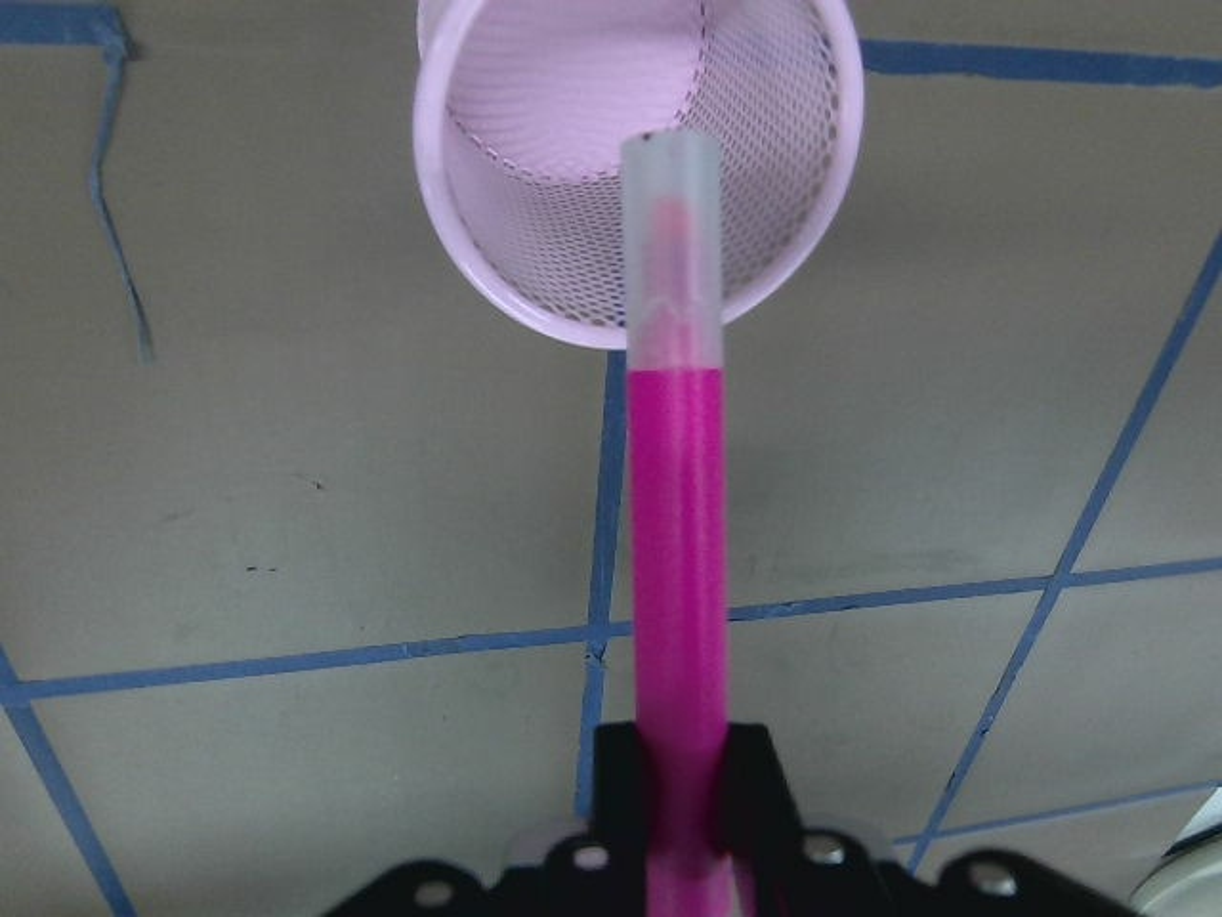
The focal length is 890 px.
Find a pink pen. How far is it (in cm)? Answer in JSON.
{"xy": [673, 190], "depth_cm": 13.9}
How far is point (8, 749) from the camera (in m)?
0.371
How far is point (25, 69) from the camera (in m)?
0.230
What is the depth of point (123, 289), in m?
0.269
